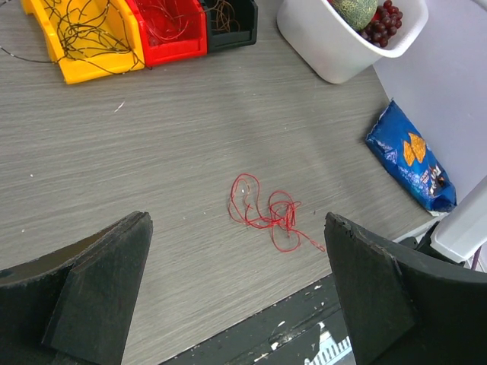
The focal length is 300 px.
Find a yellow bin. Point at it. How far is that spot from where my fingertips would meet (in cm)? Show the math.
Where the fingertips would meet: at (237, 220), depth: about 14.9 cm
Yellow bin: at (92, 36), depth: about 46.8 cm
Ahead = object depth - fingertip depth = 46.8 - 14.9 = 31.9 cm
Right of the fingertips: about -23.7 cm
Down from the fingertips: about -25.3 cm
Distance = sqrt(ahead^2 + right^2 + down^2) = sqrt(31.9^2 + (-23.7)^2 + (-25.3)^2) = 47.1 cm
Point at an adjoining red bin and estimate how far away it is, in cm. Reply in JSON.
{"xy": [171, 24], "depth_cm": 54.9}
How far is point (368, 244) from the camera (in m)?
0.100
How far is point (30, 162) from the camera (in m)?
0.390
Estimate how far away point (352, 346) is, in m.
0.114
